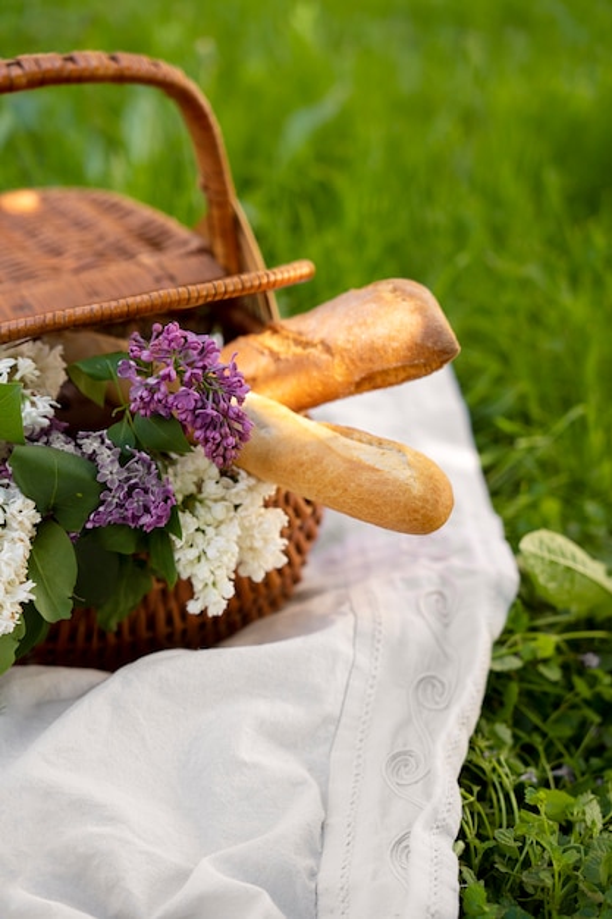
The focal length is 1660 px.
- Could you estimate how far the point at (283, 680) is from the camera?
- 1.29m
- Range to the second baguette at (345, 469)?
- 1.23m
- Range to the point at (363, 609)?
- 1.39m
- depth from camera for the baguette at (348, 347)
- 1.32m
- In this image, is the white lilac blossom at (222, 529) over 3m away from the camera?
- no
- Based on this photo, what's the distance between the white lilac blossom at (222, 529) and the baguette at (348, 347)?
- 0.19m
- From the camera, how far is the lilac flower at (190, 388)?
- 1.16m
- What is the distance between the lilac flower at (190, 388) and the second baguette at (345, 469), measured point to point?
- 0.14m
